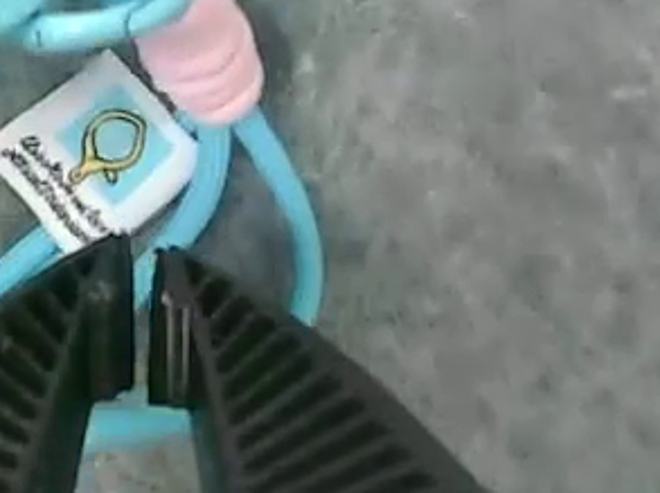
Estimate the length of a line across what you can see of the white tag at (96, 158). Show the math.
Physical span ~ 2.7 cm
Opposite edges: (46, 100), (147, 217)
Span in the image = sqrt((147 - 46)**2 + (217 - 100)**2) = 155 px
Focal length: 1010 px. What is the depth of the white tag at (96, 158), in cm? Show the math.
Distance from the camera = focal length * physical span / span in the image = 1010 * 2.7 / 155 = 17.6 cm
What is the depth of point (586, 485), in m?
0.19
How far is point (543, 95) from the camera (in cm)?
20.2
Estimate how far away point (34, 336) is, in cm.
11.2
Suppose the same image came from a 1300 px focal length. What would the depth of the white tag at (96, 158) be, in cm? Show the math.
Distance from the camera = focal length * physical span / span in the image = 1300 * 2.7 / 155 = 22.6 cm
